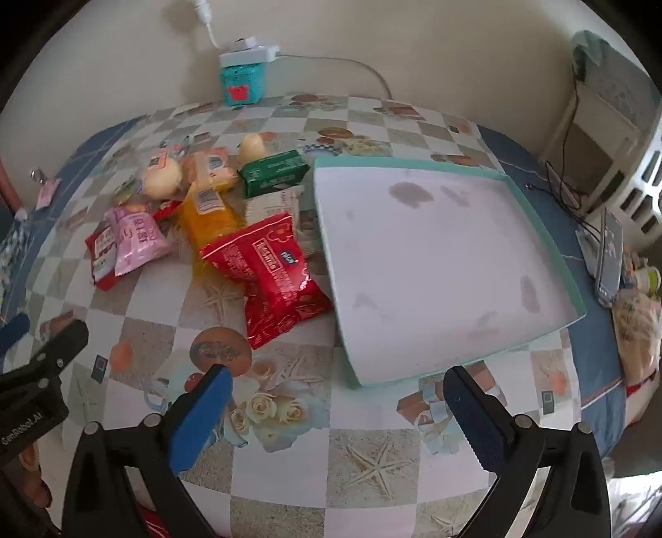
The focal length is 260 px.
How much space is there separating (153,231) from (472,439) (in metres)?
0.28

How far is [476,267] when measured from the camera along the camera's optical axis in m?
0.23

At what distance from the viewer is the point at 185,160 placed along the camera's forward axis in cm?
25.2

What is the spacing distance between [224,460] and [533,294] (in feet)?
1.11

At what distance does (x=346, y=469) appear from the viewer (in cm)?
14.5

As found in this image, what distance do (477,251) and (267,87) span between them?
1.734ft

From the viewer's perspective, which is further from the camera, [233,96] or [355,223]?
[233,96]

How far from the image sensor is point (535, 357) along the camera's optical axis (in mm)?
196

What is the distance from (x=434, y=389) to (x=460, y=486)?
0.09 m

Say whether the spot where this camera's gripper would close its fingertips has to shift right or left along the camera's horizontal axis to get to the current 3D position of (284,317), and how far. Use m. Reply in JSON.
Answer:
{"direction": "left", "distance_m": 0.039}

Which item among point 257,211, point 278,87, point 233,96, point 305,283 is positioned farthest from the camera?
point 278,87

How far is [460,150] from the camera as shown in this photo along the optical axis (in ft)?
1.16

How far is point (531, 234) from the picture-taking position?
26.8 cm

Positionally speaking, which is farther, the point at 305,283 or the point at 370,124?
the point at 370,124

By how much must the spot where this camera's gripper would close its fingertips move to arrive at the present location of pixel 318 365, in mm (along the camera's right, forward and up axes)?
(-13, 52, -18)

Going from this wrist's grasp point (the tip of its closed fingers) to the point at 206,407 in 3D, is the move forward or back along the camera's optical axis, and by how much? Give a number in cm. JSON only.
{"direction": "back", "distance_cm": 5.2}

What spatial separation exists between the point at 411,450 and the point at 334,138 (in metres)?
0.38

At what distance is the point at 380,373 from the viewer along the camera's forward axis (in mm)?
181

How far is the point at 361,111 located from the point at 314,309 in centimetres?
40.5

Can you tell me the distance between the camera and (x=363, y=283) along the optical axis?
21.4cm

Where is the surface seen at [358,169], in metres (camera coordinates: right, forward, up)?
(0.026, 0.267, 0.139)

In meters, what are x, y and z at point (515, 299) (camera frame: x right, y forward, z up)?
(0.191, 0.221, -0.008)

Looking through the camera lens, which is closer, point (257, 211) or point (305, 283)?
point (305, 283)

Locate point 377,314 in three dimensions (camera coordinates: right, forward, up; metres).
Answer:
(0.034, 0.202, -0.018)

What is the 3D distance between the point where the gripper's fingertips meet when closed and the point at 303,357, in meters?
0.06

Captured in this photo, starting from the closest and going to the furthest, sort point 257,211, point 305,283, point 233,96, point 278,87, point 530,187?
point 305,283
point 257,211
point 530,187
point 233,96
point 278,87

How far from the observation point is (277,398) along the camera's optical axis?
6.59 inches
